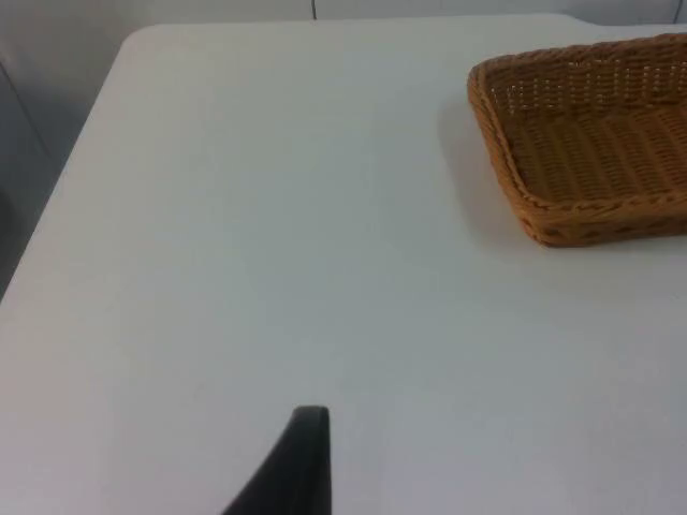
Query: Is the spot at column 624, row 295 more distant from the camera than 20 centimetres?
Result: Yep
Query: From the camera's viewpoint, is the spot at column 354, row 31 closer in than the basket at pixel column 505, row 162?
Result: Nope
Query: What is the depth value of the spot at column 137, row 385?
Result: About 45.3 centimetres
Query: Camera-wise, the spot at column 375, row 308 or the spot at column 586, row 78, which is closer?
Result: The spot at column 375, row 308
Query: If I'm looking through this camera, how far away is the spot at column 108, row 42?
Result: About 77.8 centimetres
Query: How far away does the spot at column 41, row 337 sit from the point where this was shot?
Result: About 48.4 centimetres
